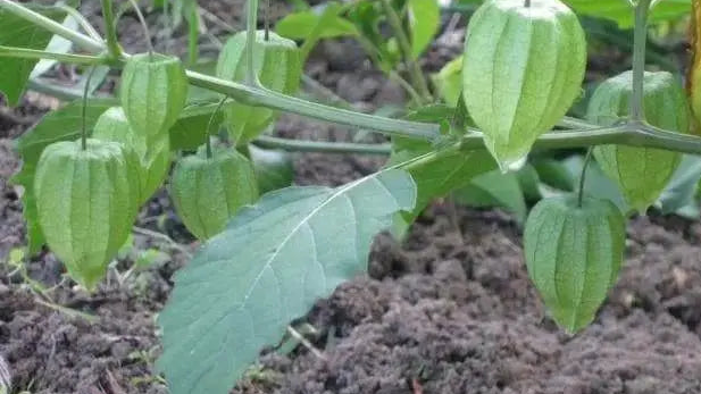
What's the distance from my viewpoint to the spot at 81,194? -> 504 mm
What depth would a depth sensor at the camera report for the broad green leaf at 265,285? -> 459 mm
Looking at this photo, what's the depth of the cape gooseberry fruit at 520,72? -> 437 mm
Find the distance between the spot at 636,186 and the camera. -> 541 mm
Is the spot at 474,337 at less than 600 mm from the camera? -> No
Depth of the spot at 516,355 from the viewer? -> 711 mm
Let me check the distance from the spot at 474,337 to the cape gooseberry fruit at 520,72. -> 288 mm
